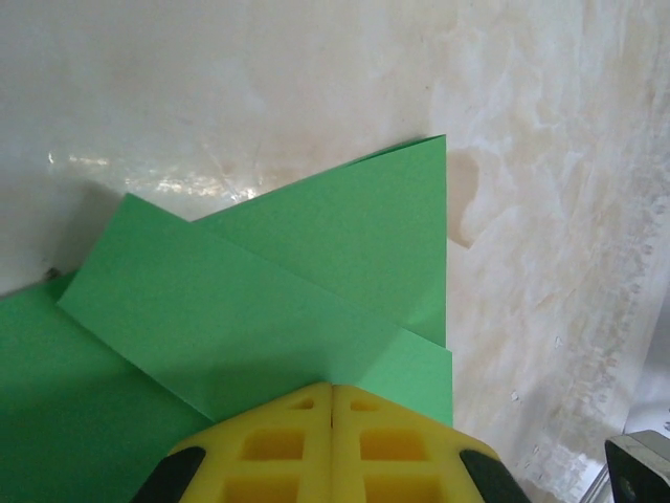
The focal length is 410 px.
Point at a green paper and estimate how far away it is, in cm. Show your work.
Pixel: (233, 332)
Endpoints: (227, 417), (296, 277)
Size in the image = sqrt((296 - 227)^2 + (417 - 277)^2) = 156 px
Real size: about 2.8 cm
Distance from the camera = focal length * real size / size in the image = 410 * 2.8 / 156 = 7.4 cm
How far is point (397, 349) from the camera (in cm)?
10.3
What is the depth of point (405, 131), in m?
0.092
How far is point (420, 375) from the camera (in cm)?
11.2
